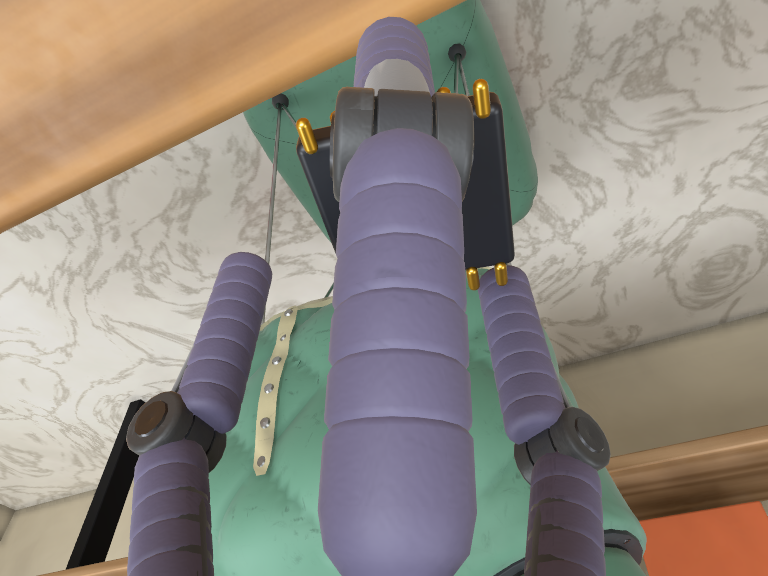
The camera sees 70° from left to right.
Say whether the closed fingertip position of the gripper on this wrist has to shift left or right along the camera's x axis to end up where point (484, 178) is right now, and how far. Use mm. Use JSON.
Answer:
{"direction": "right", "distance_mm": 23}

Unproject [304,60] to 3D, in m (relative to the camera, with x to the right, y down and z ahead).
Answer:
(-0.039, -0.113, 0.272)

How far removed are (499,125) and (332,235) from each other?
0.046 meters

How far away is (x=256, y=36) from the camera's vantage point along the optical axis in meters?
0.263

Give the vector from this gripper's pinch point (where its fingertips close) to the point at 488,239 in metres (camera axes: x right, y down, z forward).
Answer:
(0.026, 0.000, 0.002)

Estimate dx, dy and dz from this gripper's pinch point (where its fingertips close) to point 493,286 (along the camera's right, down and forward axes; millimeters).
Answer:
(30, 11, 13)

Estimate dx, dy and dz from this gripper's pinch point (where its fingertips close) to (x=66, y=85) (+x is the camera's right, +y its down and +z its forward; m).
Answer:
(-0.161, -0.092, 0.150)

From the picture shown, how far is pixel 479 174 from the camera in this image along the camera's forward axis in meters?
0.120

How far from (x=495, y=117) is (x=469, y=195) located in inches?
0.75

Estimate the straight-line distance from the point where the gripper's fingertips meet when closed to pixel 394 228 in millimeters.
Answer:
77

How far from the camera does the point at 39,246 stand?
138.6cm

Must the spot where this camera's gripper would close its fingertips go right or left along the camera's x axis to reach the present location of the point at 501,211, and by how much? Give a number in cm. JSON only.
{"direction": "right", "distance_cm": 2.8}

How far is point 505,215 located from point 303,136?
0.162 ft

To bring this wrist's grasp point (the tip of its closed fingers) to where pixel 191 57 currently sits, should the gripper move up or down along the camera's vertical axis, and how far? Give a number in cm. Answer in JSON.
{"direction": "up", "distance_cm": 10.2}

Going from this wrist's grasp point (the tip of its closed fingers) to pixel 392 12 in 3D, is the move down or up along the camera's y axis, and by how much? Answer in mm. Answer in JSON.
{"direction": "up", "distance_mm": 116}

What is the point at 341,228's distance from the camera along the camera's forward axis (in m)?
0.058

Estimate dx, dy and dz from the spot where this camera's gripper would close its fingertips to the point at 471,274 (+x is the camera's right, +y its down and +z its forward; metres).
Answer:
(0.023, 0.008, 0.008)

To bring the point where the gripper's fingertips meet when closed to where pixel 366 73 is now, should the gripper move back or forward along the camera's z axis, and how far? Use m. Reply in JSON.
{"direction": "back", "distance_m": 0.042}

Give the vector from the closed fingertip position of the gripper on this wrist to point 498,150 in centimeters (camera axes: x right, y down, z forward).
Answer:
(2.5, -1.7, -1.5)

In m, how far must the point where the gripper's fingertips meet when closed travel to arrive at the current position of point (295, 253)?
1.291
